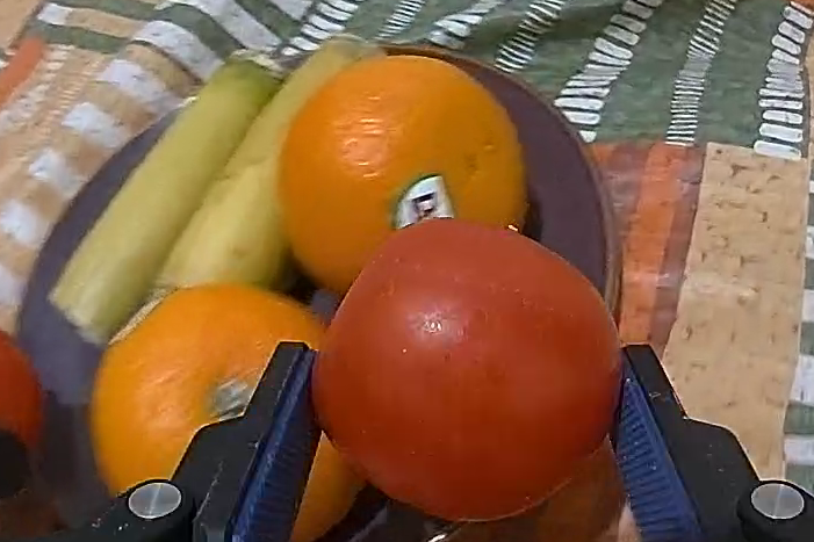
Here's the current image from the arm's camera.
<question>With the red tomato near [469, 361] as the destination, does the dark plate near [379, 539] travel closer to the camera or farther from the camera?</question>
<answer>closer</answer>
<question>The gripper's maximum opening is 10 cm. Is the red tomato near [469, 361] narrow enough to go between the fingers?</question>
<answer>yes</answer>
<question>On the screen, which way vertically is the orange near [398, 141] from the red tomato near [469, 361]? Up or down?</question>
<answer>up</answer>
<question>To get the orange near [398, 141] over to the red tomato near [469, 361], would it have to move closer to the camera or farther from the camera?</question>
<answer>closer</answer>
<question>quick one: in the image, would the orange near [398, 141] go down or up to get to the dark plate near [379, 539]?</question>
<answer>down</answer>
